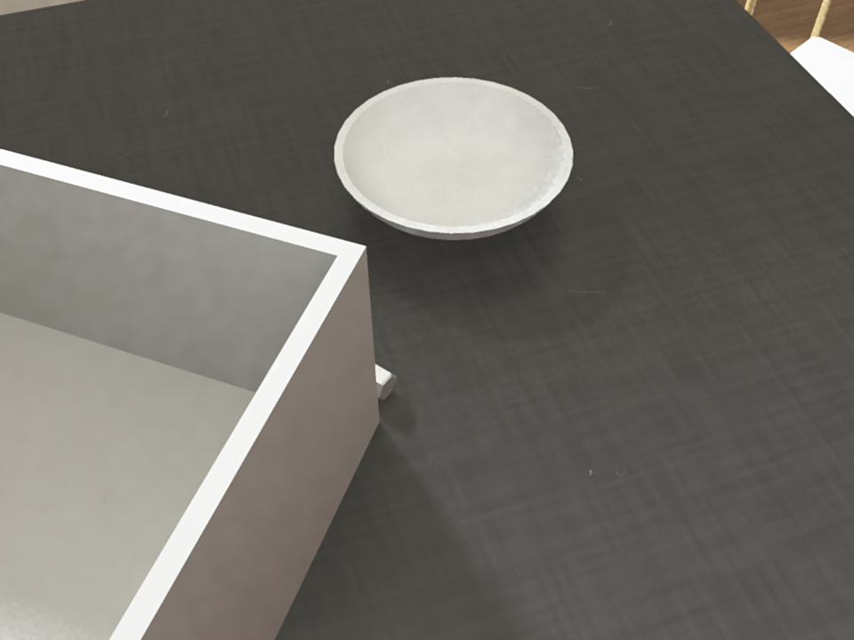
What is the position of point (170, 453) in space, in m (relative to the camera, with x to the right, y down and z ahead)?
(-0.074, 0.039, 0.270)

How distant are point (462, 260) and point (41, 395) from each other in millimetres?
142

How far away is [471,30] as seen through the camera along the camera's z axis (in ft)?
1.356

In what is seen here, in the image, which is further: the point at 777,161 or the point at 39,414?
the point at 777,161

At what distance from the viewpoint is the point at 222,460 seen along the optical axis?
185mm

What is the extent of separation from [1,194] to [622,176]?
0.701 feet

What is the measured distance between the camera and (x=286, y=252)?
0.746 feet

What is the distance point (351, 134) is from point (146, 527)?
15.8 cm

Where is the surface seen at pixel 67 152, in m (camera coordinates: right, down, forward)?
(-0.139, -0.065, 0.361)

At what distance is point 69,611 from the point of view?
24.0cm

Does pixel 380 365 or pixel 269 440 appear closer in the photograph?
pixel 269 440

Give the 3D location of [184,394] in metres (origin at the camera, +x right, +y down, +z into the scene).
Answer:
(-0.074, 0.023, 0.284)

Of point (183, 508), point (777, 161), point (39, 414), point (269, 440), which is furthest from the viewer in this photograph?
point (777, 161)

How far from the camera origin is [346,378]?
0.777 feet

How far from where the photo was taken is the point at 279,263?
232mm

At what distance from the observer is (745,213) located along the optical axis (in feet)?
1.108

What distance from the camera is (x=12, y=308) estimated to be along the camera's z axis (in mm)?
300

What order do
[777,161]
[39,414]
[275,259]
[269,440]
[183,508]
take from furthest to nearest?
[777,161] > [39,414] > [183,508] > [275,259] > [269,440]

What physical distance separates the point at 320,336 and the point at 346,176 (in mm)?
124

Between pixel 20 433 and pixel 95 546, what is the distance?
0.155ft

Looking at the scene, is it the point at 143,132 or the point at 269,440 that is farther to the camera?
the point at 143,132

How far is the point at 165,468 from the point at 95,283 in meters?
0.057

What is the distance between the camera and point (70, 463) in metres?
0.268
